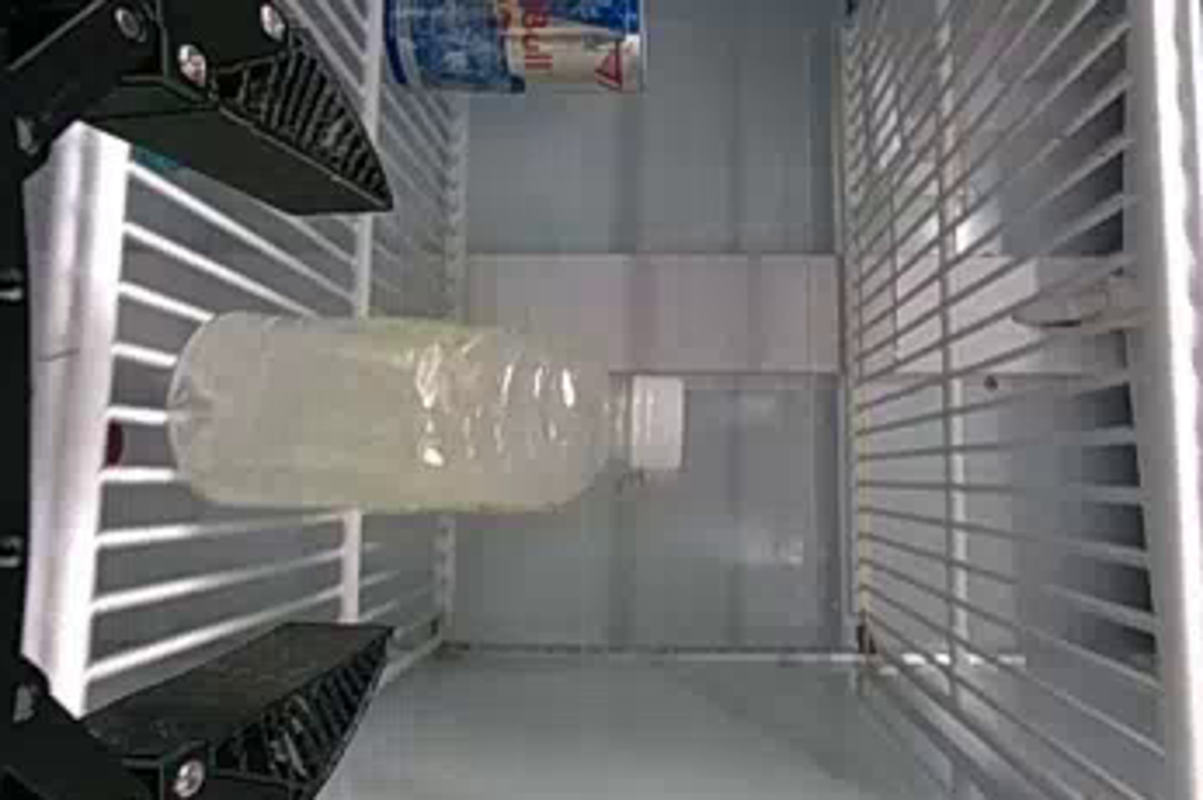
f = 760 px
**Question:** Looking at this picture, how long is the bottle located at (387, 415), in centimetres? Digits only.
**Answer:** 15.1

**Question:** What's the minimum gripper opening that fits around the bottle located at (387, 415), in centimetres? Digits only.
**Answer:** 5.6

